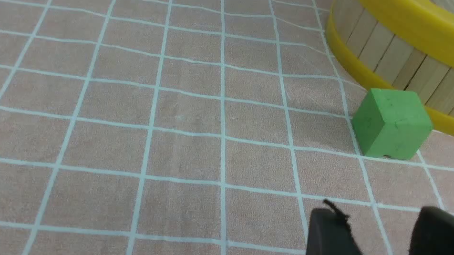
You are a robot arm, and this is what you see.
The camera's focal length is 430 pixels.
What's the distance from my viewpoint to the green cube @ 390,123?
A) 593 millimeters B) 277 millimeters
B)
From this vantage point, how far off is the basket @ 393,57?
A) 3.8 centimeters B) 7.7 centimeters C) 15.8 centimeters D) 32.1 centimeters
D)
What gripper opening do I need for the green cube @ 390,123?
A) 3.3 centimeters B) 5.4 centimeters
B)
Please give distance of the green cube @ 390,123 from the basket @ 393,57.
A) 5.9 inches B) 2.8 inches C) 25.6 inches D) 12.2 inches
B)
